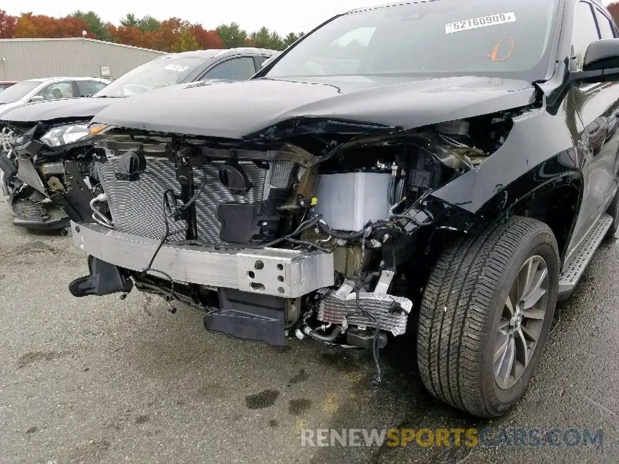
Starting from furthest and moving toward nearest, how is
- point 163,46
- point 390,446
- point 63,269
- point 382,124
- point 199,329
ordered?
1. point 163,46
2. point 63,269
3. point 199,329
4. point 390,446
5. point 382,124

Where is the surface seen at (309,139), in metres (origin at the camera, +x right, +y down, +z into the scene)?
(0.00, -0.36, 1.78)

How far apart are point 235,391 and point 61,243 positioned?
3.36 meters

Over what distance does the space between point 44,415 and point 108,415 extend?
32 centimetres

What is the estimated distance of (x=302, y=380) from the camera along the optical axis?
8.21ft

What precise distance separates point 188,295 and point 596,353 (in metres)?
2.30

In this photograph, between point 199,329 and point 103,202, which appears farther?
point 199,329

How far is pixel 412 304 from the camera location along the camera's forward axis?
77.9 inches

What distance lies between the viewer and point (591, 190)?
9.00ft

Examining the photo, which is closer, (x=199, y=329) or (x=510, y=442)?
(x=510, y=442)

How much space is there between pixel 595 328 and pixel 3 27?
7072cm

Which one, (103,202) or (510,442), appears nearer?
(510,442)

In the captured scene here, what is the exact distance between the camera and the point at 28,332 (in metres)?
3.04

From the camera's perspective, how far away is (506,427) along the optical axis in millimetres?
2121

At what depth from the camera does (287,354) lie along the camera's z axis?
2758 millimetres

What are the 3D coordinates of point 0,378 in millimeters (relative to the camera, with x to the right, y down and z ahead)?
(-1701, 805, 2559)

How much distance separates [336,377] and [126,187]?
147 cm

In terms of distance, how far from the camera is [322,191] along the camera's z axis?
193 cm

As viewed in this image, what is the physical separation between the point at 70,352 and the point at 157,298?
756 mm

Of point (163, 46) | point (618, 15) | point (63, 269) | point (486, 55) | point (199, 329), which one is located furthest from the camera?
point (163, 46)

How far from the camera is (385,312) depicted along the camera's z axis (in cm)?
180

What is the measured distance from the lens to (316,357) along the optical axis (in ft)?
8.93

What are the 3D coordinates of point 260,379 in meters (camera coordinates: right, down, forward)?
(-0.27, 0.80, 2.52)
